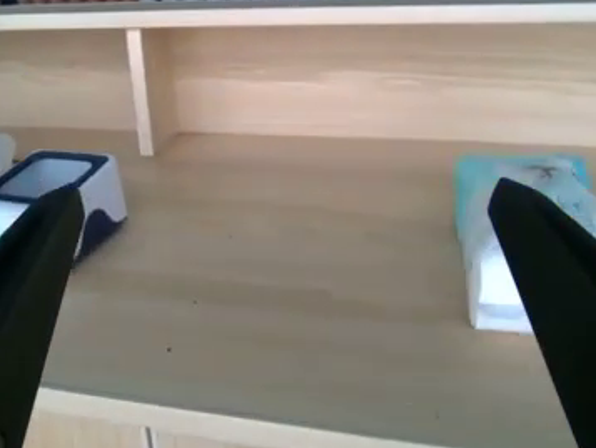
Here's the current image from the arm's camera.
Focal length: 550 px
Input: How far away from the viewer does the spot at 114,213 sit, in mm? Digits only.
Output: 506
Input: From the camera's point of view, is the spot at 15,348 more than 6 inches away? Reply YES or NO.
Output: NO
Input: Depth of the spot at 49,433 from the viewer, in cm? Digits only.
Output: 33.6
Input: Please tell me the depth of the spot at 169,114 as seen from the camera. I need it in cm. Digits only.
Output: 73.5
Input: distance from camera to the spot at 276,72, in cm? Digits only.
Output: 71.6
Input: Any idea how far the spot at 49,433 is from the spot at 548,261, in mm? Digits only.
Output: 333
